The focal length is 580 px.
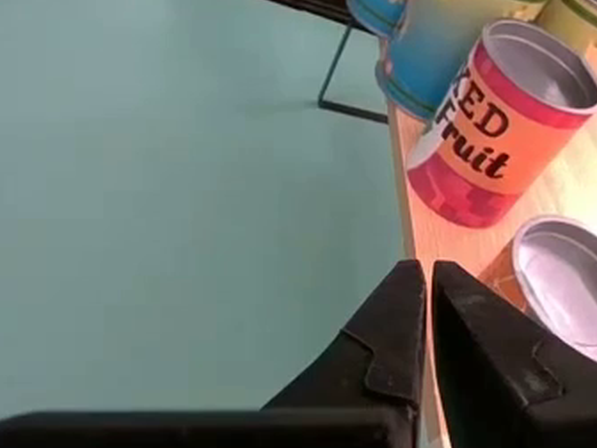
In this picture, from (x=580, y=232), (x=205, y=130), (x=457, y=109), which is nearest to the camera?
(x=580, y=232)

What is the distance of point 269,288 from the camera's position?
0.408m

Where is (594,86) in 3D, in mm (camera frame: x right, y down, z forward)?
(136, -63, 246)

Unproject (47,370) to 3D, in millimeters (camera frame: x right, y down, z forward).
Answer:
(-134, 79, 340)

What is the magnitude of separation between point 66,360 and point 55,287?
0.048 m

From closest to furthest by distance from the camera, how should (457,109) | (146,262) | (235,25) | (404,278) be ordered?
(404,278) → (457,109) → (146,262) → (235,25)

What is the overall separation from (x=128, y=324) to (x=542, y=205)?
0.837 feet

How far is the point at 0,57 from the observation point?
0.466 meters

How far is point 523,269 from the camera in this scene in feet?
0.726

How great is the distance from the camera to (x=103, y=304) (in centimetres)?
37.0

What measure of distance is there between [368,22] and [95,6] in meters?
0.282

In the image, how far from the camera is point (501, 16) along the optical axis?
27.0 cm

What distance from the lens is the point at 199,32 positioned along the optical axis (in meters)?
0.551

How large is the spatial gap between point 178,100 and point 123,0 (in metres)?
0.131

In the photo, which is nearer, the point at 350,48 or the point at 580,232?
the point at 580,232

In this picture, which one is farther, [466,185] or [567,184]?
[567,184]

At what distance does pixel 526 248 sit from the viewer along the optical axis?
22.8 cm

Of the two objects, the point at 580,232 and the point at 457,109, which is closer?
the point at 580,232

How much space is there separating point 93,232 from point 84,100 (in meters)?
0.123

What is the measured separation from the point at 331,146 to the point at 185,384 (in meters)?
0.246

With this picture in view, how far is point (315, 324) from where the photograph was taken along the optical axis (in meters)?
0.400

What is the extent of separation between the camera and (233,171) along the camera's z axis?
463 millimetres

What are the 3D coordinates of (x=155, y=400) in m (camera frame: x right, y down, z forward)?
(-0.078, 0.099, 0.344)
